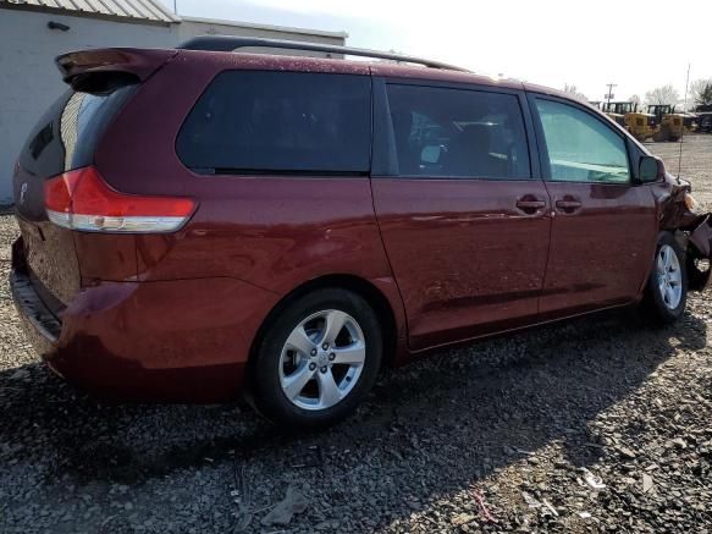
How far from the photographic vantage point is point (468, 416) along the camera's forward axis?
3.27 m

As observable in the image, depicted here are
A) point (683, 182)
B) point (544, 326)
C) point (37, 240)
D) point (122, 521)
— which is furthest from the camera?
point (683, 182)

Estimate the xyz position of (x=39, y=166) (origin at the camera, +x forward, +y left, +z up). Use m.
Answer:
(2.78, 1.47, 0.47)

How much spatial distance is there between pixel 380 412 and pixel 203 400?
1019mm

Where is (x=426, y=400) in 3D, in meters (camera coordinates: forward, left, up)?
(3.43, -0.40, -0.76)

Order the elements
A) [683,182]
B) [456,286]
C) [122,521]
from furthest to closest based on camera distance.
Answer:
[683,182], [456,286], [122,521]

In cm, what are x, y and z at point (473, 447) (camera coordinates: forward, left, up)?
(295, -58, -89)

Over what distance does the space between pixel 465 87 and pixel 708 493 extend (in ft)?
7.78

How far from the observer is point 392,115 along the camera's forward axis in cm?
311

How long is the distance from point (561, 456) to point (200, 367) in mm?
1757

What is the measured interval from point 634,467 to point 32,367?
3382 mm

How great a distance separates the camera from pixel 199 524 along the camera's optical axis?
7.64ft

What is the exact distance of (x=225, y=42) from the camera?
2.85 m

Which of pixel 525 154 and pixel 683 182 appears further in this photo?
pixel 683 182

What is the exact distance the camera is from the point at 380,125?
3.05 meters

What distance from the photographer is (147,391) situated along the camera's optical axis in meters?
2.56

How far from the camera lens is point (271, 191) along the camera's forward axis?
8.60ft

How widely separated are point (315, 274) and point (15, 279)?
172 centimetres

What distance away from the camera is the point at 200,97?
8.37 ft

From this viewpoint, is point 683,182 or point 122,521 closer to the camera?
point 122,521

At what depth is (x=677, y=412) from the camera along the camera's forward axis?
132 inches

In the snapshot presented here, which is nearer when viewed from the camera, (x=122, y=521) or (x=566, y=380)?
(x=122, y=521)

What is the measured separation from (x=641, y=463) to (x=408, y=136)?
198 cm
